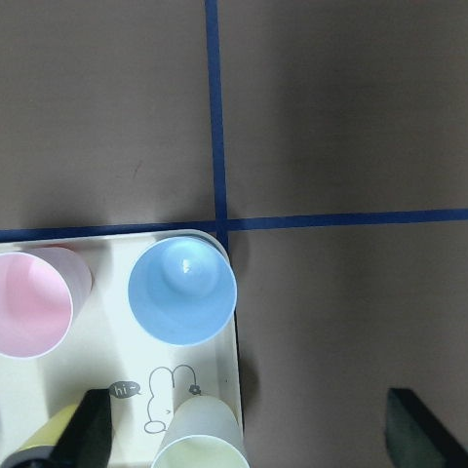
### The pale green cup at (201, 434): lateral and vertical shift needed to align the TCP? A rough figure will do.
left: 3 cm, down: 11 cm

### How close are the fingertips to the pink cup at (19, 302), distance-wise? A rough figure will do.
27 cm

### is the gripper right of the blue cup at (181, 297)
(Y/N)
Y

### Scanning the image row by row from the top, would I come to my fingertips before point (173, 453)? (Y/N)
Y

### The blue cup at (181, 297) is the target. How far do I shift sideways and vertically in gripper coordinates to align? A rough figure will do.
left: 5 cm, down: 2 cm

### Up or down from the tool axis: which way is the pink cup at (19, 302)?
down

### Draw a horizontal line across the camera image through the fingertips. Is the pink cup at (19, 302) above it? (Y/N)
Y

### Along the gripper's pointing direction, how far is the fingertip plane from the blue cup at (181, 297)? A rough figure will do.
23 cm

